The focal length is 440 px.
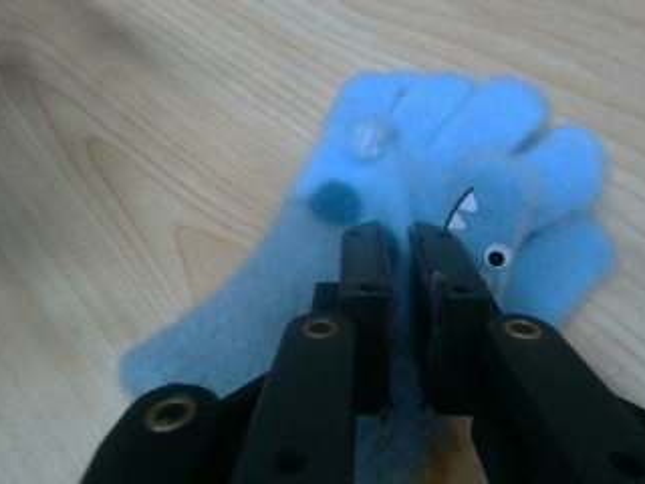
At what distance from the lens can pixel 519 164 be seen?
100 mm

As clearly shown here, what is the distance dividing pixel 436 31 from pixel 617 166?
0.081 m

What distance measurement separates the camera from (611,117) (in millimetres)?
131

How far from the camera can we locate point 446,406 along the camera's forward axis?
74 mm

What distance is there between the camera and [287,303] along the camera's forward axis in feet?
0.332

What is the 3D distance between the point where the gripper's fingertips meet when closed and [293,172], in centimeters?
5.3

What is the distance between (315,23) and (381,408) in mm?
153

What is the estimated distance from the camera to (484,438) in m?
0.068

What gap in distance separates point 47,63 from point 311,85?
0.121m

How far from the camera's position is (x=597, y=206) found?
0.381 ft

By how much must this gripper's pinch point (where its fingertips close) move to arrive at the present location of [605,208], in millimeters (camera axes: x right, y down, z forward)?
(63, -16, 6)

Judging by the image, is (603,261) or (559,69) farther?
(559,69)

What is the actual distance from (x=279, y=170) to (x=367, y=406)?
0.304ft

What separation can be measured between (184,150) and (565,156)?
12.3 centimetres

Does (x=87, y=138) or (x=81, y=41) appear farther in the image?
(x=81, y=41)

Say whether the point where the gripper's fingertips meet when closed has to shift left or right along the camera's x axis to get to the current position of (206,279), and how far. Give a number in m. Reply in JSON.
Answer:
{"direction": "left", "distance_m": 0.052}

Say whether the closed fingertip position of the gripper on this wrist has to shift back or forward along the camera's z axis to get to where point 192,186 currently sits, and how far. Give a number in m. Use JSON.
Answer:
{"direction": "forward", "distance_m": 0.041}

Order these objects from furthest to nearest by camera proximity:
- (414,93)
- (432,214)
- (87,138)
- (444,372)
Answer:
(87,138) → (414,93) → (432,214) → (444,372)

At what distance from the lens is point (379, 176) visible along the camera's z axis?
0.342 ft

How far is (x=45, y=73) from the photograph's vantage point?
0.193 metres

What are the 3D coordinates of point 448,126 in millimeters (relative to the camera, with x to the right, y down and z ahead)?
(33, -30, 112)

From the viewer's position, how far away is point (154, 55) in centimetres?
18.5

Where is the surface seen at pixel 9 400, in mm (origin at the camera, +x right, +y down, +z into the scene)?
(-91, 46, 133)

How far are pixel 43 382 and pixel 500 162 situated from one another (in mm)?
141

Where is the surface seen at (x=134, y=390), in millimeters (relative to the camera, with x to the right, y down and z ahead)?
(-50, 40, 121)

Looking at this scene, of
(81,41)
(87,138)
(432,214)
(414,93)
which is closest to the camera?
(432,214)

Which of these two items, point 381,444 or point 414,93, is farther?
point 414,93
